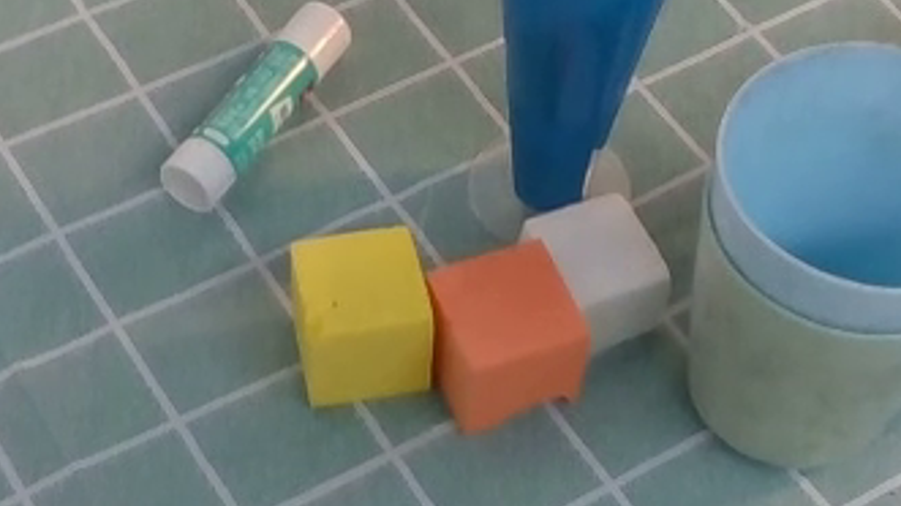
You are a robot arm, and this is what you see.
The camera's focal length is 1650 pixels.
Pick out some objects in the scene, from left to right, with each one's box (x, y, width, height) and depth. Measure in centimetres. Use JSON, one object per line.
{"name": "glue stick", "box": [161, 3, 190, 209], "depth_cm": 50.4}
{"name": "yellow cube", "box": [291, 226, 142, 182], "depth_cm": 44.9}
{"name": "orange cube", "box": [427, 239, 164, 194], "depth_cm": 44.6}
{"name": "white cube", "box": [520, 196, 150, 158], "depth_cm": 47.3}

